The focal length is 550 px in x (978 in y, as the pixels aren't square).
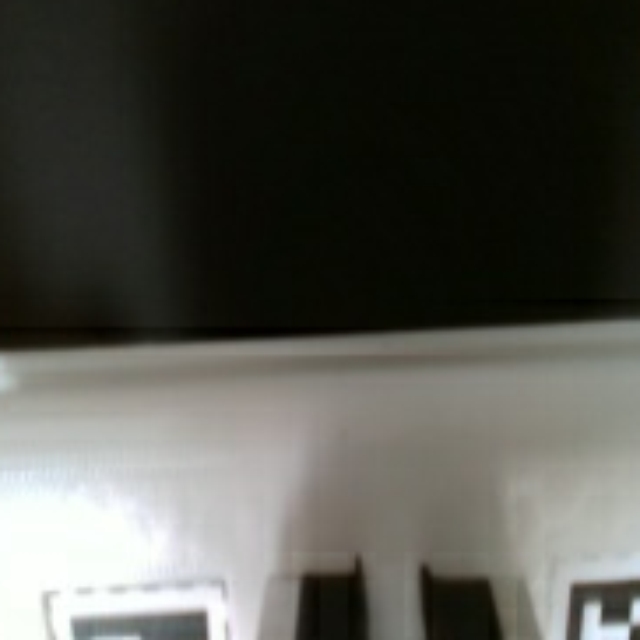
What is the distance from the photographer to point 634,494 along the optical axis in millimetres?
81

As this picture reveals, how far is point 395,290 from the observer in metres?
0.12

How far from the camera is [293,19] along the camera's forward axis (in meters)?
0.11

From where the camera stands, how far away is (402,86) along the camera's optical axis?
0.11 m

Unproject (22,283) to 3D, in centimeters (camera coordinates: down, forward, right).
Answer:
(-0.4, 12.0, -6.1)

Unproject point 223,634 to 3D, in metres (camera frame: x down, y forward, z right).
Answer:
(0.027, 0.087, -0.015)

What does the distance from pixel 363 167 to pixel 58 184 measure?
0.201ft

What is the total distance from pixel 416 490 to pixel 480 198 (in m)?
0.05

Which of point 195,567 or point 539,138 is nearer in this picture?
point 195,567

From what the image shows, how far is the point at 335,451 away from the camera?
0.266 feet

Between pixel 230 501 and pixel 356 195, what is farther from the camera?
pixel 356 195

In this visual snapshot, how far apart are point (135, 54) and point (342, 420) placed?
60mm

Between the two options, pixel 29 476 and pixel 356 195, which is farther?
pixel 356 195

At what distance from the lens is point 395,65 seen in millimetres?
109

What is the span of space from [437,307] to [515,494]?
0.04m

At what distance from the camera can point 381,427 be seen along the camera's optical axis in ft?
0.26

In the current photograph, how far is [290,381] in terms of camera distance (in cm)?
7.9

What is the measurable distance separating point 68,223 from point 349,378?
6.8 cm

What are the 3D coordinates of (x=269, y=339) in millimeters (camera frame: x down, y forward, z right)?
(2, 121, -11)

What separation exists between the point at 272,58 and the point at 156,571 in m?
0.06

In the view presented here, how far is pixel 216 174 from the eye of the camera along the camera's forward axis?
11.4 cm
